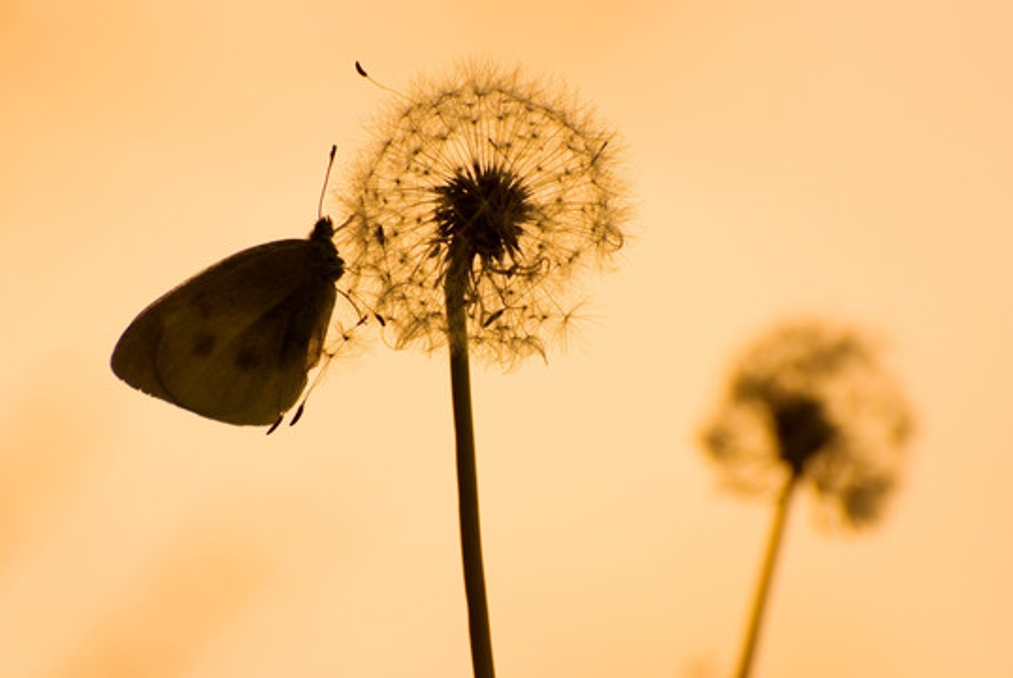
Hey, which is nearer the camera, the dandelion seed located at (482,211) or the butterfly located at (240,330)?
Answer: From the camera's viewpoint, the closer of the dandelion seed located at (482,211) and the butterfly located at (240,330) is the dandelion seed.
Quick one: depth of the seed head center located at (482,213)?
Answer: The distance between the lens and the seed head center located at (482,213) is 21.3 cm.
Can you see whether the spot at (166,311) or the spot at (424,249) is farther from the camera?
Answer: Seen from the camera, of the spot at (166,311) and the spot at (424,249) the further one is the spot at (166,311).
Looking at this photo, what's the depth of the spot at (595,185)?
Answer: The distance between the lens and the spot at (595,185) is 22.8 cm.
